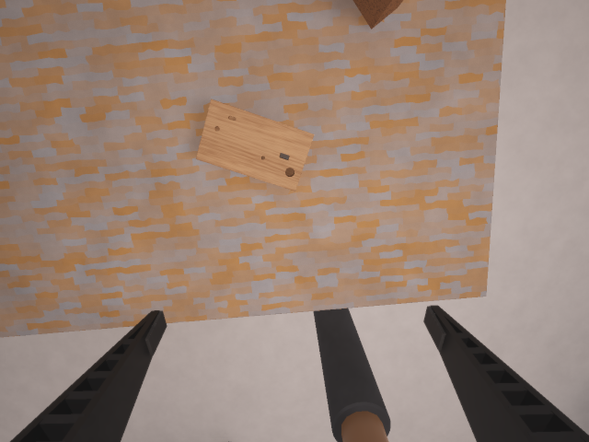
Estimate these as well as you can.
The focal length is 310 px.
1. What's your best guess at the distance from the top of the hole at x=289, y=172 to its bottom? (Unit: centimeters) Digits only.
1.7
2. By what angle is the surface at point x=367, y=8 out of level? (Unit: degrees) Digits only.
90
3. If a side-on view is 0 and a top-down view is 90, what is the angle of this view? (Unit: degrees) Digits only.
77
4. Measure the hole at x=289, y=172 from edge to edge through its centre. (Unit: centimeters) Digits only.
1.1
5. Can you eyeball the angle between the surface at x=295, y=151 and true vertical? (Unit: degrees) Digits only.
90
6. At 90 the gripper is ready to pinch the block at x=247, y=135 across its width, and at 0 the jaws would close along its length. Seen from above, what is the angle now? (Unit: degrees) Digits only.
19
